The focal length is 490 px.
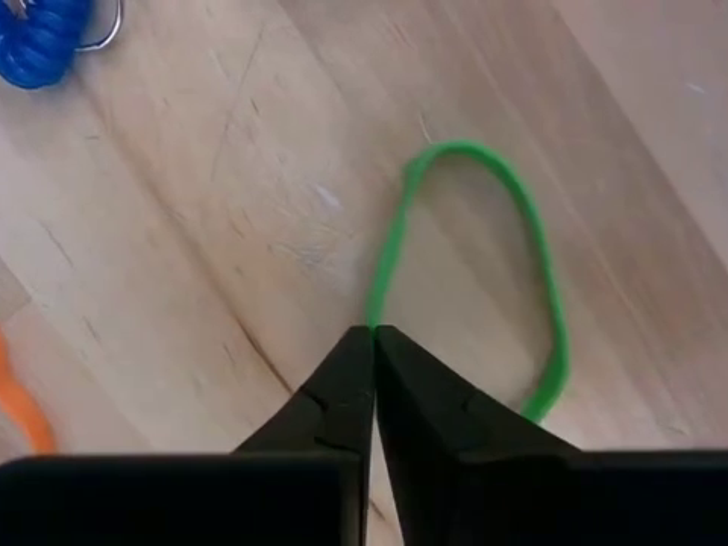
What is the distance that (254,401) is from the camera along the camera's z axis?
125 mm

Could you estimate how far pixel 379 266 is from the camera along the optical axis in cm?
11.6

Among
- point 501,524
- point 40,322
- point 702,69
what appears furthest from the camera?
point 40,322

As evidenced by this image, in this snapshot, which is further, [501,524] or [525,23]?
[525,23]

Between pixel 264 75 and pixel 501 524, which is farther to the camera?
pixel 264 75

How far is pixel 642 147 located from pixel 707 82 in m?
0.02

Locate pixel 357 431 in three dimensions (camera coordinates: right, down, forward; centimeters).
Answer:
(-0.1, 2.0, 6.3)

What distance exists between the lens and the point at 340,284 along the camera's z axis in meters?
0.12

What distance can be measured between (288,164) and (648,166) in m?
0.08

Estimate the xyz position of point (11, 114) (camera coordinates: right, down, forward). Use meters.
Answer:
(-0.086, -0.038, 0.114)

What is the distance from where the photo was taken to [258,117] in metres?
0.11

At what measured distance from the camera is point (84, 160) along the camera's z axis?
11.5 cm

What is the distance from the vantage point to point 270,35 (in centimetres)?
10.7

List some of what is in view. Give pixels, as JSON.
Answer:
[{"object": "green rubber band", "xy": [539, 288]}]

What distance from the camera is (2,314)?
12.4 centimetres

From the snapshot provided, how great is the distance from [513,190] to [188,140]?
0.245ft

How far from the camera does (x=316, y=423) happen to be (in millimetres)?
64
